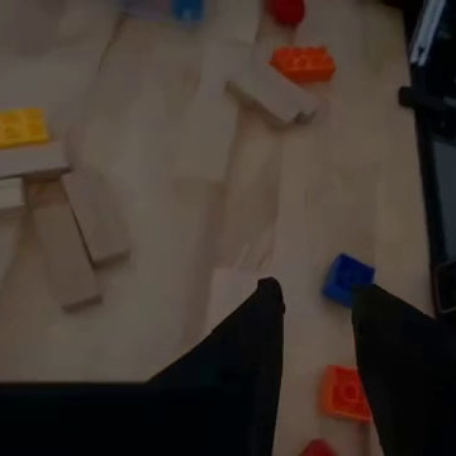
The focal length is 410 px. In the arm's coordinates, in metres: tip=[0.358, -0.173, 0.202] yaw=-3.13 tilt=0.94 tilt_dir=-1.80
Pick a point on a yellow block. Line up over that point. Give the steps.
Yellow block: at (4, 128)
Where the gripper would land: (206, 411)
Error right in the picture ≈ -0.173 m
Error up in the picture ≈ 0.183 m
Picture right, in the arm's axes = (cos(yaw), sin(yaw)) = (cos(-3.13), sin(-3.13)) = (-1.000, -0.012)
Picture up, in the arm's axes = (-sin(yaw), cos(yaw)) = (0.012, -1.000)
Move = error right × picture right + error up × picture up = -0.173 × (-1.000, -0.012) + 0.183 × (0.012, -1.000) = (0.175, -0.181) m
Target = tip + move = (0.358, -0.173) + (0.175, -0.181) = (0.533, -0.354) m
Distance to move = √(0.175² + (-0.181)²) = 0.252 m
Lined up to begin with (within 0.02 m)? 0.252 ≥ 0.02, so no
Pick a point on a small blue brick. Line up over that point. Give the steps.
Small blue brick: at (350, 272)
Where the gripper would land: (206, 411)
Error right in the picture ≈ 0.098 m
Error up in the picture ≈ 0.102 m
Picture right, in the arm's axes = (cos(yaw), sin(yaw)) = (cos(-3.13), sin(-3.13)) = (-1.000, -0.012)
Picture up, in the arm's axes = (-sin(yaw), cos(yaw)) = (0.012, -1.000)
Move = error right × picture right + error up × picture up = 0.098 × (-1.000, -0.012) + 0.102 × (0.012, -1.000) = (-0.097, -0.103) m
Target = tip + move = (0.358, -0.173) + (-0.097, -0.103) = (0.261, -0.276) m
Distance to move = √((-0.097)² + (-0.103)²) = 0.141 m
Lined up to begin with (within 0.02 m)? 0.141 ≥ 0.02, so no
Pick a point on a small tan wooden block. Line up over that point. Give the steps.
Small tan wooden block: at (94, 203)
Where the gripper would land: (206, 411)
Error right in the picture ≈ -0.099 m
Error up in the picture ≈ 0.135 m
Picture right, in the arm's axes = (cos(yaw), sin(yaw)) = (cos(-3.13), sin(-3.13)) = (-1.000, -0.012)
Picture up, in the arm's axes = (-sin(yaw), cos(yaw)) = (0.012, -1.000)
Move = error right × picture right + error up × picture up = -0.099 × (-1.000, -0.012) + 0.135 × (0.012, -1.000) = (0.101, -0.134) m
Target = tip + move = (0.358, -0.173) + (0.101, -0.134) = (0.459, -0.307) m
Distance to move = √(0.101² + (-0.134)²) = 0.168 m
Lined up to begin with (within 0.02 m)? 0.168 ≥ 0.02, so no
